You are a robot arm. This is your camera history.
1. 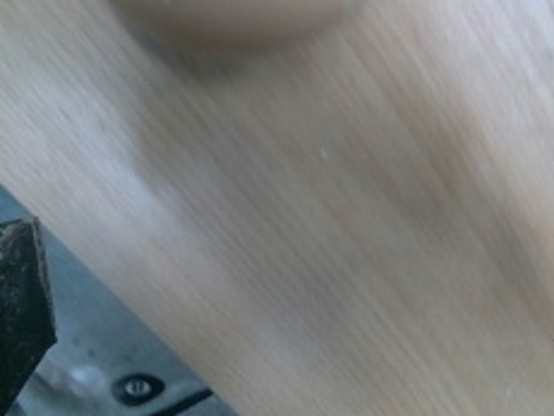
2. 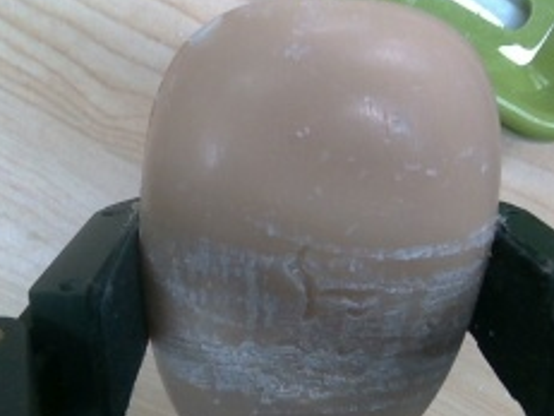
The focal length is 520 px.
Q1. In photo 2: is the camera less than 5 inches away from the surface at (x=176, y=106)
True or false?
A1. true

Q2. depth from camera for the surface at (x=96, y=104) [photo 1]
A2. 4.5 inches

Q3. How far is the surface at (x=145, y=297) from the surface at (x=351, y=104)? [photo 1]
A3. 2.7 inches

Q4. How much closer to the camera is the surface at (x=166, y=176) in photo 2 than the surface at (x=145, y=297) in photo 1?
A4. 2.2 inches

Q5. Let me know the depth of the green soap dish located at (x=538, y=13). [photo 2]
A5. 6.0 inches

